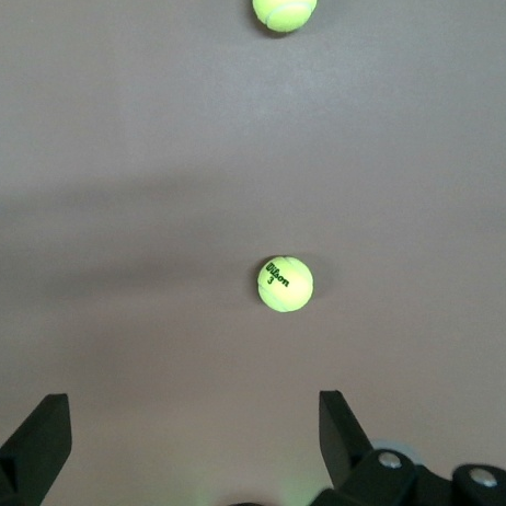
I need the approach-axis distance from the fingertips to the yellow-green tennis ball at (284, 4). Report lengths in metres. No need to be exact.
Around 0.29m

How should I move, left or right, to get my gripper in line with the yellow-green tennis ball at (284, 4)?
Right

Up-down offset from the TCP line to the yellow-green tennis ball at (284, 4), per the wrist camera? Report lengths in metres. No need to be exact.
Up: 0.27m

